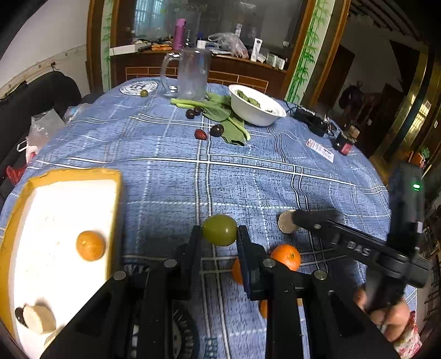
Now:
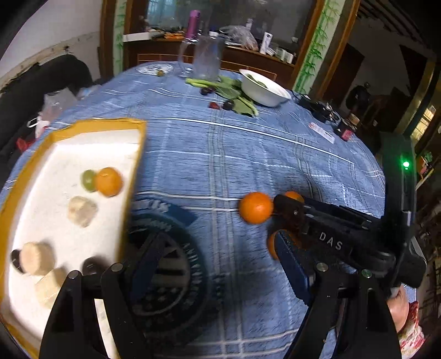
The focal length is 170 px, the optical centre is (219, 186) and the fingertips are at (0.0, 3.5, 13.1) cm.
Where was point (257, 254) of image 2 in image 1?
[248, 316]
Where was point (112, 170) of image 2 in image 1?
[90, 236]
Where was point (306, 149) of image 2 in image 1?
[305, 179]
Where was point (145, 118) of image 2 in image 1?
[124, 158]
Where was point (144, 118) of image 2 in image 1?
[122, 157]
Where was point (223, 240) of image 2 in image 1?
[213, 305]
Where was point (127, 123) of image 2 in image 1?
[101, 174]
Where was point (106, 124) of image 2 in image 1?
[79, 175]
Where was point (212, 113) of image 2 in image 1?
[198, 145]
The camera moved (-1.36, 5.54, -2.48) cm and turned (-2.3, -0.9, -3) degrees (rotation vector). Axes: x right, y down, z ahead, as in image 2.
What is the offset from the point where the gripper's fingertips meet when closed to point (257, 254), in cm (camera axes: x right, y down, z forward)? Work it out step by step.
Match in image 1: (248, 316)
Lens distortion: too large to triangulate
Depth by eye ≈ 16.1 cm
Right of the camera ≈ 3.8 cm
Down from the camera ≈ 7.0 cm
From the fingertips = (right, down, depth) - fingertips = (3.8, 7.0, 16.1) - (0.0, 3.5, 13.1) = (3.8, 3.5, 3.0) cm
If I closed now, would that point be between the fingertips? no
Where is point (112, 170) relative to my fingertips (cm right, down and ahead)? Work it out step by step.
Match in image 1: (90, 236)
Lens distortion: too large to triangulate
Depth by eye ≈ 15.6 cm
Right of the camera ≈ -11.5 cm
Down from the camera ≈ -1.6 cm
From the fingertips = (right, down, depth) - fingertips = (-11.5, -1.6, 15.6) - (0.0, 3.5, 13.1) = (-11.5, -5.1, 2.5) cm
If I closed now, would that point be between the fingertips? no
